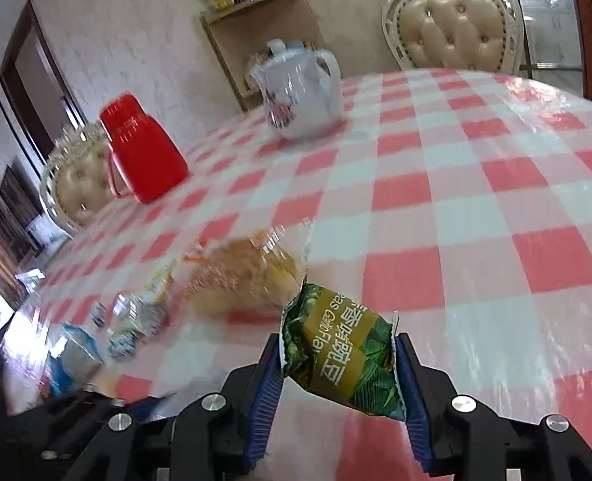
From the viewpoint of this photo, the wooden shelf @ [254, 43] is 1.187 meters away.
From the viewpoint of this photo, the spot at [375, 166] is 0.345 meters away.
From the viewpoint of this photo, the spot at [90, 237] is 0.716 meters away.
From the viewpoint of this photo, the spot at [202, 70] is 1.128 meters away.
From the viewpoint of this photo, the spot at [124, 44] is 1.116 meters away.
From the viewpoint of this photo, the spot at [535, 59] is 0.954 meters away.
